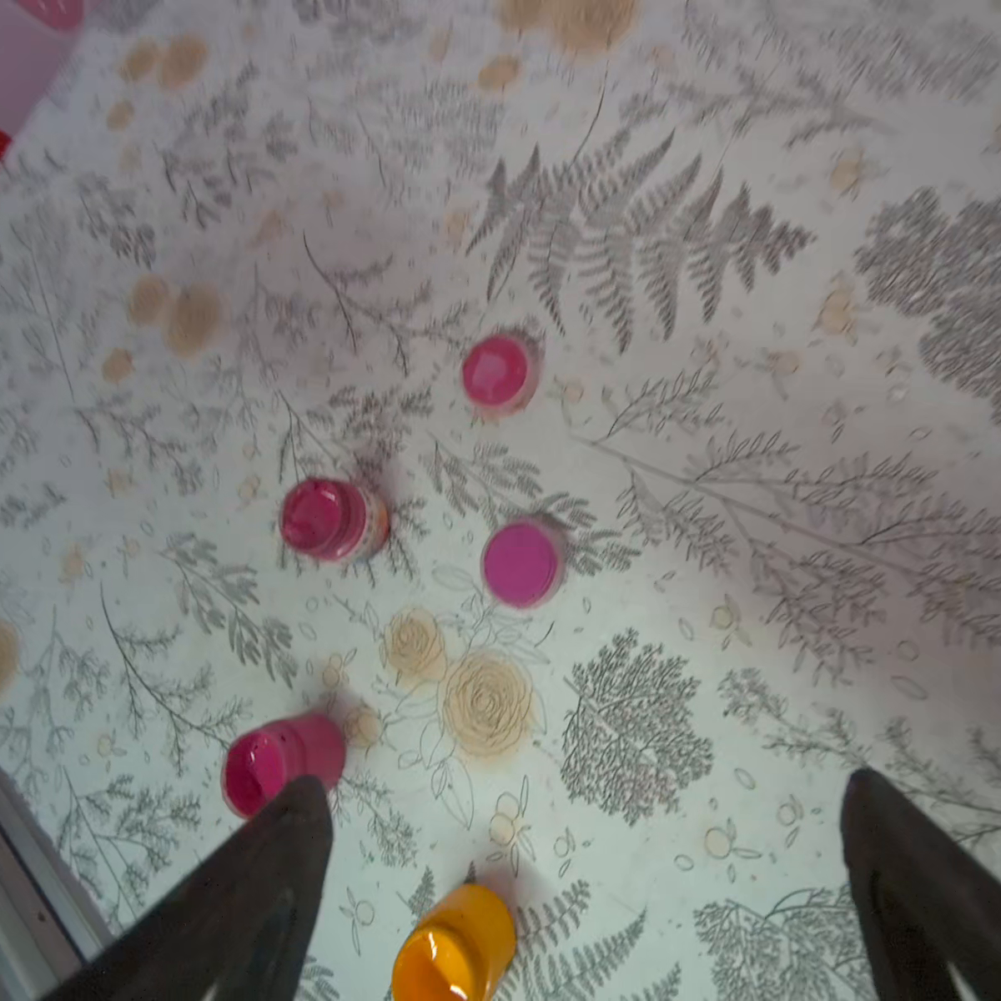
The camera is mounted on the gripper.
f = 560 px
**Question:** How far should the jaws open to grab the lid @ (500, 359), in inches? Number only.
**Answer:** 1.2

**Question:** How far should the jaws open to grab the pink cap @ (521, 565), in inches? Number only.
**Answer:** 1.3

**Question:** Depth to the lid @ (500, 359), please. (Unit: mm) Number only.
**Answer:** 244

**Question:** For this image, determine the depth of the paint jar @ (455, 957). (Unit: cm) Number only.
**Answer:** 17.9

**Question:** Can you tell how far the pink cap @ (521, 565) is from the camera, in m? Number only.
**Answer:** 0.223

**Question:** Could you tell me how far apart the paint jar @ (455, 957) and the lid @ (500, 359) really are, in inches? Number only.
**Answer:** 8.0

